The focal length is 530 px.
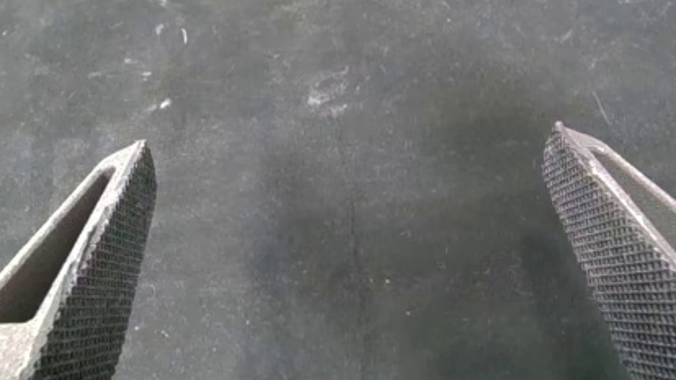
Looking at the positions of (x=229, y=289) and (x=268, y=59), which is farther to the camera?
(x=268, y=59)

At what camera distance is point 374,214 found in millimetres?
206

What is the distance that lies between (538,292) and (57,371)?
0.164m

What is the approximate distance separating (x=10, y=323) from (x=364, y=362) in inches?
5.23

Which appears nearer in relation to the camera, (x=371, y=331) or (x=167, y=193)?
(x=371, y=331)

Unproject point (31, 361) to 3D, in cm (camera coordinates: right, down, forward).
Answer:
(-4.1, 2.3, 6.9)

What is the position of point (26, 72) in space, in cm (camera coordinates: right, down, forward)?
(-14.7, -5.5, 23.7)

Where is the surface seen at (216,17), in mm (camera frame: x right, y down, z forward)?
(-58, -83, 245)

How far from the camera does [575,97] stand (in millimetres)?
223

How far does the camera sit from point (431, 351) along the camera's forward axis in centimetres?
18.8

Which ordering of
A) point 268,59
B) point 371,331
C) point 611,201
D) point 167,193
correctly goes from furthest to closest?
point 268,59 → point 167,193 → point 371,331 → point 611,201

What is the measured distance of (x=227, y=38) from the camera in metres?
0.240

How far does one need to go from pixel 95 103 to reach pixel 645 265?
0.714 ft

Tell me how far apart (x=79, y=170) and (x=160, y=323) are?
76mm

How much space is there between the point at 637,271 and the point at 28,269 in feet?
0.333

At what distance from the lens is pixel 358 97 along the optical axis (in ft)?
0.742

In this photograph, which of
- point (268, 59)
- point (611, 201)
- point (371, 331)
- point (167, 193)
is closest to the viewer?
point (611, 201)

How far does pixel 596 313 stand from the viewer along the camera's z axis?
0.627ft

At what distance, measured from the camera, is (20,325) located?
0.240 feet

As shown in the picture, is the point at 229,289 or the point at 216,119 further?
the point at 216,119

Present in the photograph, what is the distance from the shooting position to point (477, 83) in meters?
0.227

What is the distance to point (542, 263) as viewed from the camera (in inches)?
7.79

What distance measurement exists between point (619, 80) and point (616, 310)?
15.6 cm
